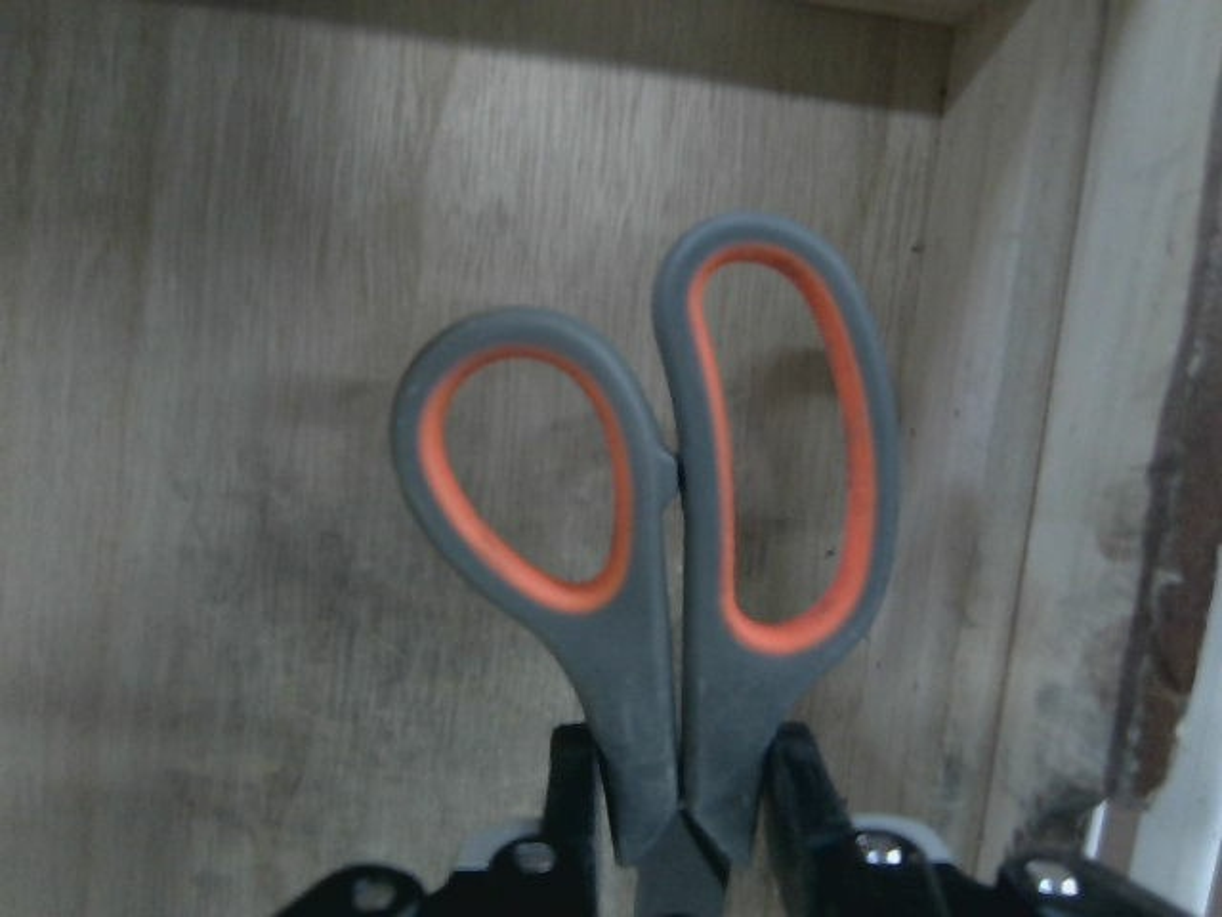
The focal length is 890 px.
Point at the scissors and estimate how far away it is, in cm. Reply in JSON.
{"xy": [680, 788], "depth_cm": 14.5}
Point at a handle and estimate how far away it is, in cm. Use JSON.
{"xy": [749, 667], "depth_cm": 14.2}
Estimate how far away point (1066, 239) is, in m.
0.153
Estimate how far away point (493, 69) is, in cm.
17.1
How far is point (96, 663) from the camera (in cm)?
17.6
